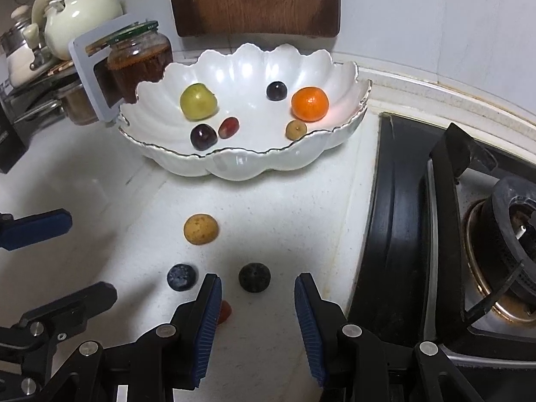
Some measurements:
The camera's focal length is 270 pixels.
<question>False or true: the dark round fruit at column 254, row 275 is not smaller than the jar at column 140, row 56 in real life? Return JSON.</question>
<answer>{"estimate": "false"}</answer>
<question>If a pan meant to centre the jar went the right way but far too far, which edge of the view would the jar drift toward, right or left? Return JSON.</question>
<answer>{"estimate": "right"}</answer>
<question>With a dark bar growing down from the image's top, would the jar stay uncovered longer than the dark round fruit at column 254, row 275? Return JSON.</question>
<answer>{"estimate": "no"}</answer>
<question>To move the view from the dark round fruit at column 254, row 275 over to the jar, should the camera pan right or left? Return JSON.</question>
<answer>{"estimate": "left"}</answer>
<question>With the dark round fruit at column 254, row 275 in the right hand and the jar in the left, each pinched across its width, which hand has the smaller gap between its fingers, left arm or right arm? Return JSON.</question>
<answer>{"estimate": "right arm"}</answer>
